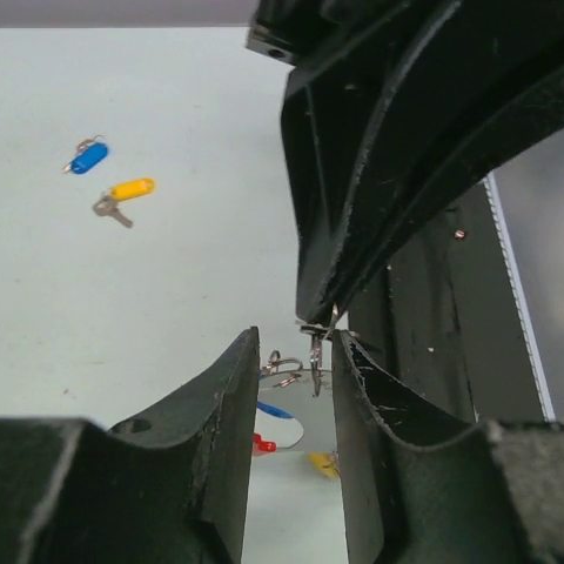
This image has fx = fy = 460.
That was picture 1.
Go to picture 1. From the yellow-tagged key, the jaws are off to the right as seen in the photo.
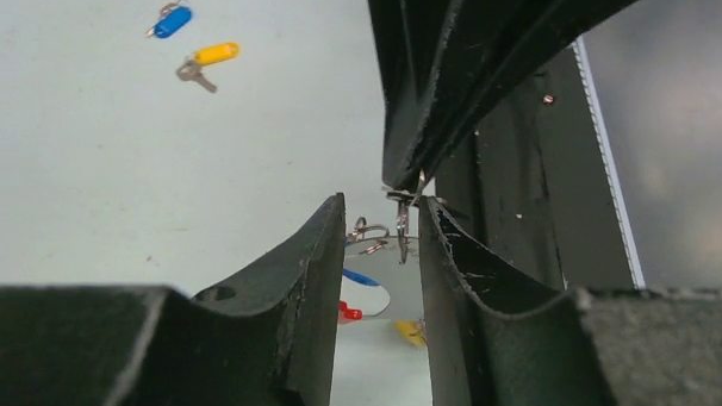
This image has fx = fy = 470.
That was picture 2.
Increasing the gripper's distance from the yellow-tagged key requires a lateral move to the right.
